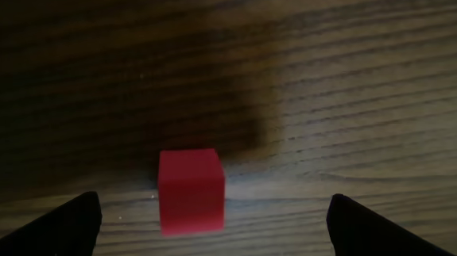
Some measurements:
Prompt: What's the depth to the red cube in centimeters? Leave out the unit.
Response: 9.8

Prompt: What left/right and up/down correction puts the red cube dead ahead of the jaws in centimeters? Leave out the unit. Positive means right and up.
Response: (-0.7, +1.0)

